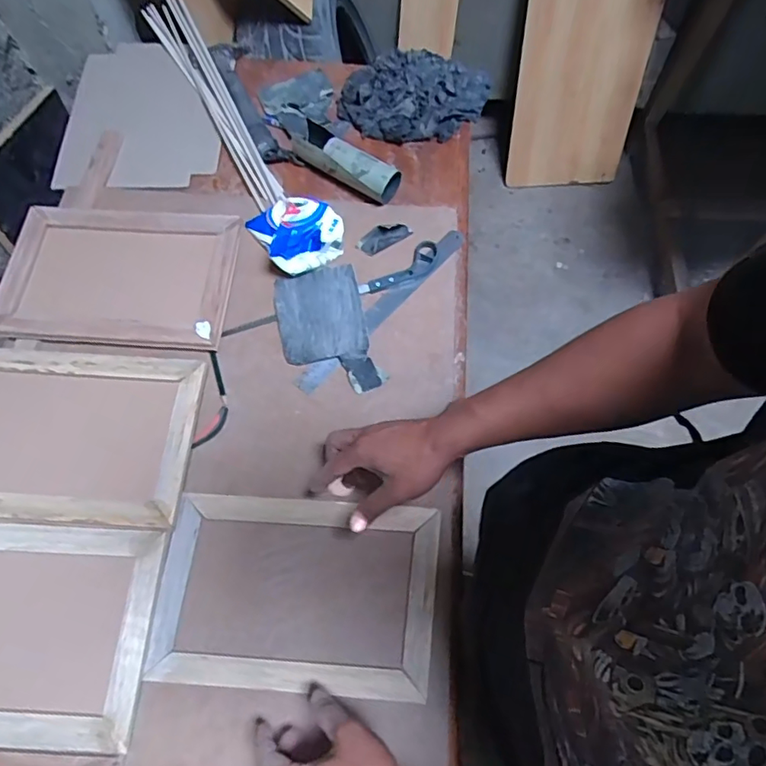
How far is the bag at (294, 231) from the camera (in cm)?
75.6
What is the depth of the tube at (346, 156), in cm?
81.0
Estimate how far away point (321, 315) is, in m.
0.723
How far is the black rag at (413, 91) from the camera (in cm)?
88.1
